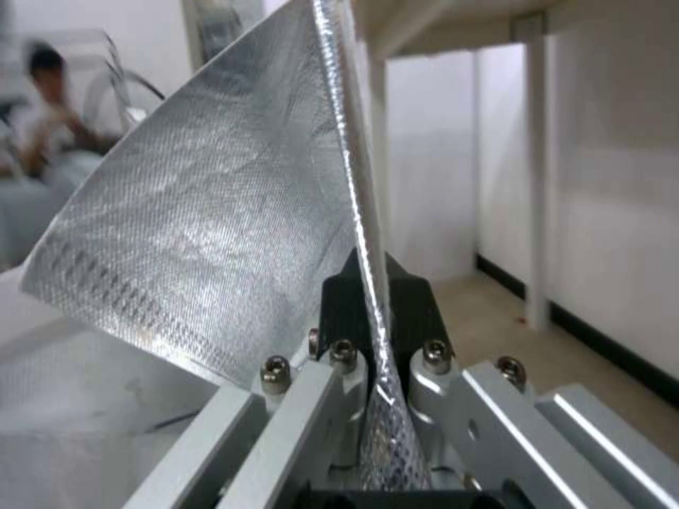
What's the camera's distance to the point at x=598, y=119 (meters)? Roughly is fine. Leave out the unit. 0.9
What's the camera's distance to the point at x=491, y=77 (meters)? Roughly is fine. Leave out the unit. 1.3
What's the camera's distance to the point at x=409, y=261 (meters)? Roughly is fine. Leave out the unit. 1.5
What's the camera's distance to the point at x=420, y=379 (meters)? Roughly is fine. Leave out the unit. 0.1
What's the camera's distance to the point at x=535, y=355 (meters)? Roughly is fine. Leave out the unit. 1.0
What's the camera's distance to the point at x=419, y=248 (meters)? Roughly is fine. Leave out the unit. 1.5
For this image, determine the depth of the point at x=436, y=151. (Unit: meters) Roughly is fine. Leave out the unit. 1.4
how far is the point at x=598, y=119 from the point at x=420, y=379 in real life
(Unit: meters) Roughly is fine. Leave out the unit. 1.1
